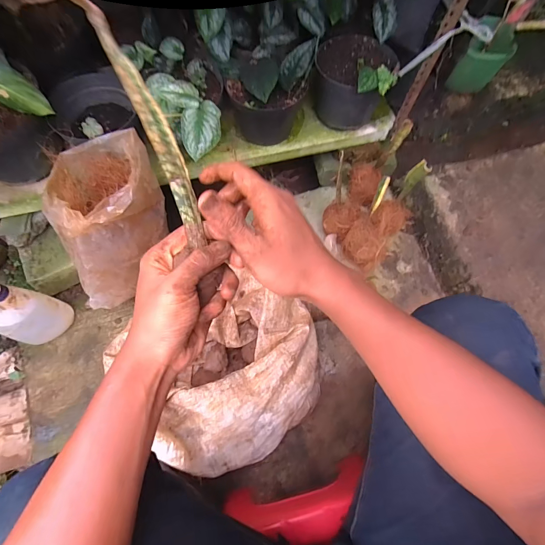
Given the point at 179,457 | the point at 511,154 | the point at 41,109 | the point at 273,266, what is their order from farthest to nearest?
the point at 511,154, the point at 179,457, the point at 41,109, the point at 273,266

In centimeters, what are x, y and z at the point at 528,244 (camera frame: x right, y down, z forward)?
(71.5, -7.7, 91.8)

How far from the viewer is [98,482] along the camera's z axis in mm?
230

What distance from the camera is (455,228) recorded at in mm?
914

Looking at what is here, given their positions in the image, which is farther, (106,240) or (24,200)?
(24,200)

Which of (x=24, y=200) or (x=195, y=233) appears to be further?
(x=24, y=200)

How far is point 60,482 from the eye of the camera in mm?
229

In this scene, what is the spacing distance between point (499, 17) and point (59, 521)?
1483 millimetres

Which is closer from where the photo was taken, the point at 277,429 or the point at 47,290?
the point at 277,429

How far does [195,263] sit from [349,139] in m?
0.686

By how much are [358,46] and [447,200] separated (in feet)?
1.543

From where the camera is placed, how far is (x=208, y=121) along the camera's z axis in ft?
1.767

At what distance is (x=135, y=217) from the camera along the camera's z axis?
59.7 cm

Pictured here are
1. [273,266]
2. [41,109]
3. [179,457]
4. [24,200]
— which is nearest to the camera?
[273,266]

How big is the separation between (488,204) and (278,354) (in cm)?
76.5

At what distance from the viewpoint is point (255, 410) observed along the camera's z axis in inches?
24.14

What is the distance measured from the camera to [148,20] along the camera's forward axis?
70.4cm

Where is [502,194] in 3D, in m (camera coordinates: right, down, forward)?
(0.669, -0.229, 0.958)

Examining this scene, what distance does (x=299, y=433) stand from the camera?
2.330 ft

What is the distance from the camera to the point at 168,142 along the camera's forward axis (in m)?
0.259

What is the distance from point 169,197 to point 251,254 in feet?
1.602

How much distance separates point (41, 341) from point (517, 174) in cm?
133.4

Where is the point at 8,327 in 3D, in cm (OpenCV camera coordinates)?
(-51.8, 10.9, 64.5)
